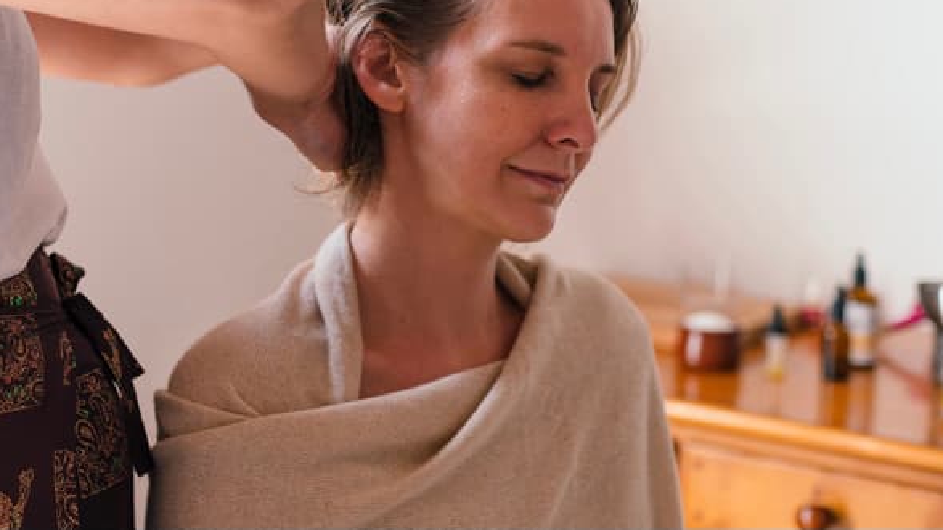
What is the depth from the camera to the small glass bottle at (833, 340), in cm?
218.2
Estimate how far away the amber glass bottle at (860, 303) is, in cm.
224.4
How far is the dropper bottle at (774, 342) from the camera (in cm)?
222.1
